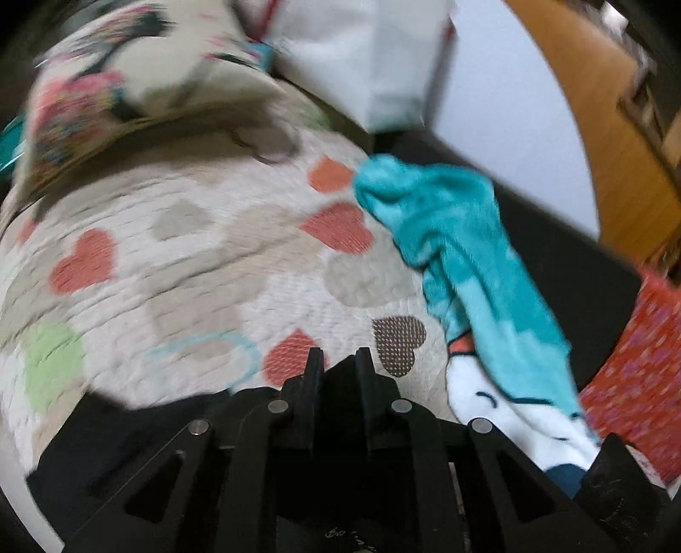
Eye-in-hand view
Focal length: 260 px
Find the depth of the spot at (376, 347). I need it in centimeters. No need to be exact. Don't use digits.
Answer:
twenty-seven centimetres
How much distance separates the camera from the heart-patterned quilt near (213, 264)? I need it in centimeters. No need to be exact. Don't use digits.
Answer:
twenty-four centimetres
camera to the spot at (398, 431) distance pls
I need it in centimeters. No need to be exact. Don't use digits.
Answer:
seven centimetres
